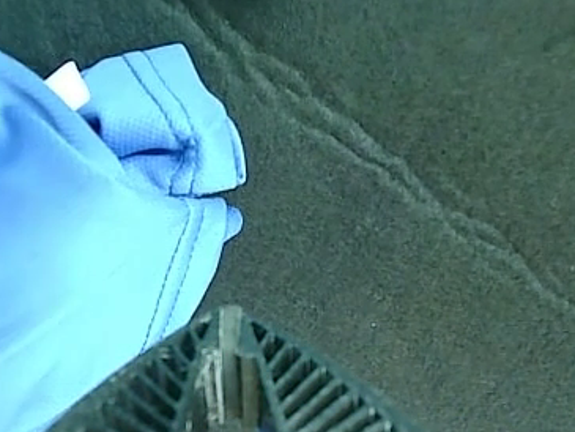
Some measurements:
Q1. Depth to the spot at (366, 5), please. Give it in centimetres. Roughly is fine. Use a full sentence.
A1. The range from the camera to the spot at (366, 5) is 22 centimetres.

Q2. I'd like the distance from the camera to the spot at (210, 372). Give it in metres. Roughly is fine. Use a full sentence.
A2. From where the picture was taken, the spot at (210, 372) is about 0.12 metres away.

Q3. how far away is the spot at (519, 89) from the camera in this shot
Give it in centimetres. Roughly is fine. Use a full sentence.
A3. The spot at (519, 89) lies at roughly 23 centimetres from the camera.

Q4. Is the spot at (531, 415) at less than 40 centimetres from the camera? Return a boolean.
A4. True

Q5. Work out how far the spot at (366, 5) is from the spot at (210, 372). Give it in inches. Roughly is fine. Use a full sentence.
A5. The distance from the spot at (366, 5) to the spot at (210, 372) is 6 inches.

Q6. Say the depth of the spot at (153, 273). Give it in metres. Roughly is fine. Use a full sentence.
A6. The z-distance from the camera to the spot at (153, 273) is 0.19 metres.

